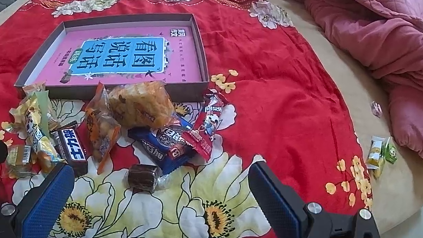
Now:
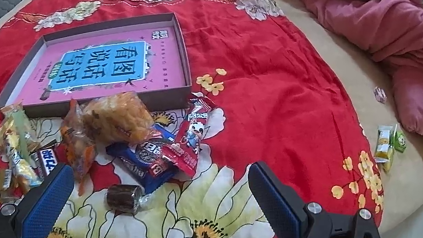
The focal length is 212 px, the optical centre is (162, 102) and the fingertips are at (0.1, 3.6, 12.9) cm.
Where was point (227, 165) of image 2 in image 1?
[236, 154]
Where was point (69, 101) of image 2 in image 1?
[95, 85]
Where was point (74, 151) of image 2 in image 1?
[98, 131]
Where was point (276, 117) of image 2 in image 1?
[280, 118]
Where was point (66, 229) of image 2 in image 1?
[84, 205]
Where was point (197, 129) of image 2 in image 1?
[213, 120]
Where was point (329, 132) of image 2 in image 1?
[327, 136]
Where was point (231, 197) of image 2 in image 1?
[238, 182]
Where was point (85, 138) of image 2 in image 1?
[112, 120]
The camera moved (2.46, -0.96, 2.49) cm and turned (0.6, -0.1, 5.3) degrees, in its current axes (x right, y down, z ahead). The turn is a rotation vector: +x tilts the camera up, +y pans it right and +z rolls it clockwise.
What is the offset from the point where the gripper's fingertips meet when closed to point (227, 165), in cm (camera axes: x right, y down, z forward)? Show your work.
Match in image 1: (236, 154)
Lens distortion: small
Corrected for the turn = (236, 154) rotated by (-0.6, 0.1, -5.3) degrees = (241, 149)
Shift in y = 149 − 165 = -16 px
Pixels from centre = 149 − 102 = 47 px
Depth = (focal length × move down − pixels from centre × move ahead) / shift = (212 × (-0.96) − 47 × 2.49) / (-16) = (-203.52 − 117.03) / (-16) = -320.55 / (-16) = 20.0 cm
Right of the camera ≈ 6.6 cm
Down from the camera ≈ 6.3 cm
Offset = (right, down, depth) − fingertips = (6.6, 6.3, 20.0) − (0.1, 3.6, 12.9) = (6.5, 2.7, 7.1) cm
Between the fingers? no
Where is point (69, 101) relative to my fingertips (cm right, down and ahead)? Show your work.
Match in image 1: (95, 85)
Lens distortion: too large to triangulate
Depth ≈ 25.0 cm
Right of the camera ≈ -11.8 cm
Down from the camera ≈ -0.2 cm
Offset = (right, down, depth) − fingertips = (-11.8, -0.2, 25.0) − (0.1, 3.6, 12.9) = (-11.9, -3.8, 12.1) cm
Between the fingers? no
